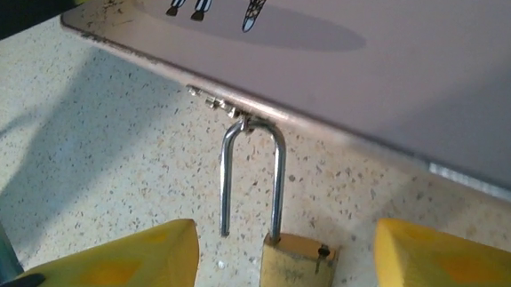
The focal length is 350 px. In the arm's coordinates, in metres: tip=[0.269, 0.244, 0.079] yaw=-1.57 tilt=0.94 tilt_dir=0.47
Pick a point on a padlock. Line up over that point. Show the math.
Padlock: pixel (298, 263)
Spot straight below the gripper: (371, 234)
Error right in the picture ≈ -0.024 m
Error up in the picture ≈ -0.010 m
Picture right, in the arm's axes = (cos(yaw), sin(yaw)) = (cos(-1.57), sin(-1.57)) = (0.001, -1.000)
Picture up, in the arm's axes = (-sin(yaw), cos(yaw)) = (1.000, 0.001)
Move = error right * picture right + error up * picture up = -0.024 * (0.001, -1.000) + (-0.010) * (1.000, 0.001) = (-0.010, 0.024) m
Target = tip + move = (0.269, 0.244) + (-0.010, 0.024) = (0.259, 0.268) m
Length of the move = sqrt((-0.010)^2 + 0.024^2) = 0.026 m
Already lined up (within 0.02 m)? 0.026 >= 0.02, so no
